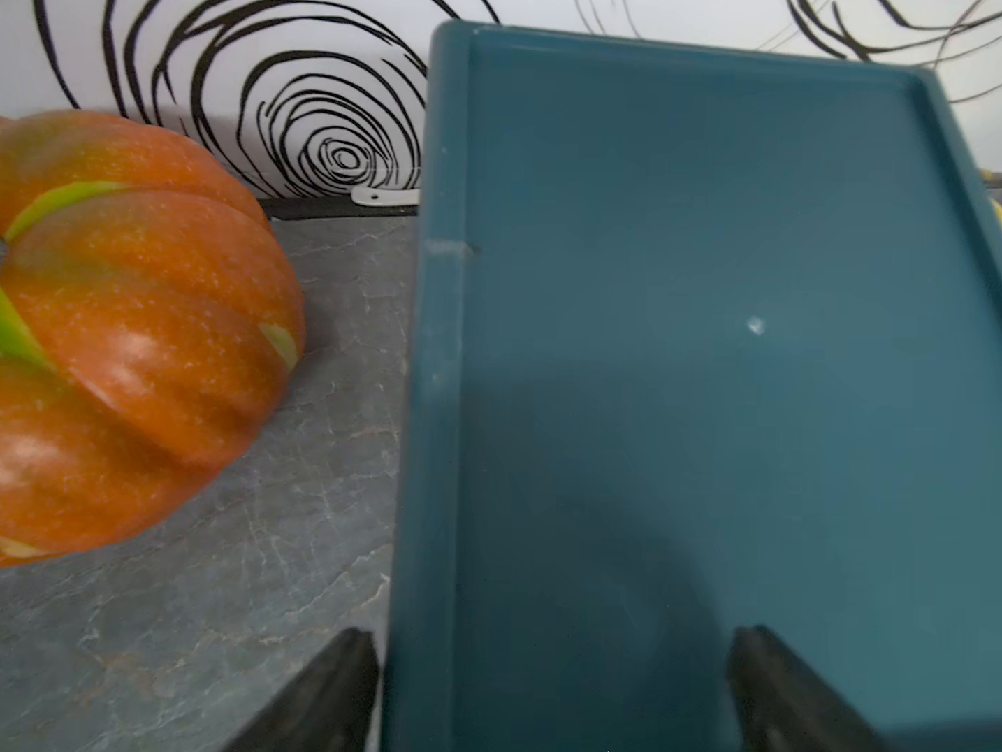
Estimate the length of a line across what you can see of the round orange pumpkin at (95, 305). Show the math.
Actual size ≈ 20.4 cm
Endpoints: (95, 113), (95, 546)
Size in the image = 546 - 113 = 433 px
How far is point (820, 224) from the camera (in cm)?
14.6
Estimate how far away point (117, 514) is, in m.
0.217
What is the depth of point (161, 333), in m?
0.206
